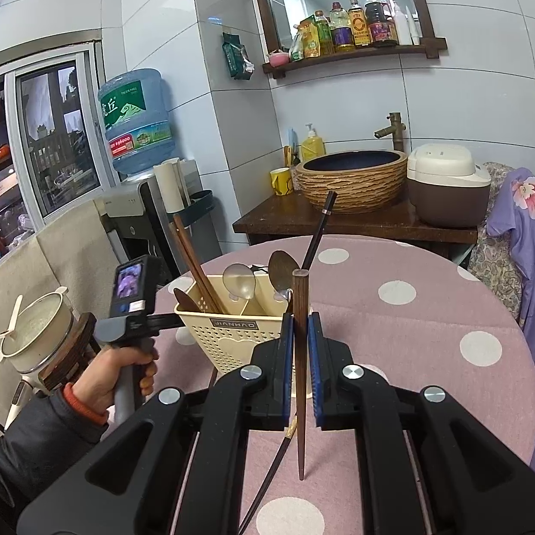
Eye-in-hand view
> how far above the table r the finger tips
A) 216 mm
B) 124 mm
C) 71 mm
A
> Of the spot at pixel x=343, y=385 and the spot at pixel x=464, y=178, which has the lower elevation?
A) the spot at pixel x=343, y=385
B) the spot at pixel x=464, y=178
B
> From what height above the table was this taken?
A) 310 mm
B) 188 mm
A
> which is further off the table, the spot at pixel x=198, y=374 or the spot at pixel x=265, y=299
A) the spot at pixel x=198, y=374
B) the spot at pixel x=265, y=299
B
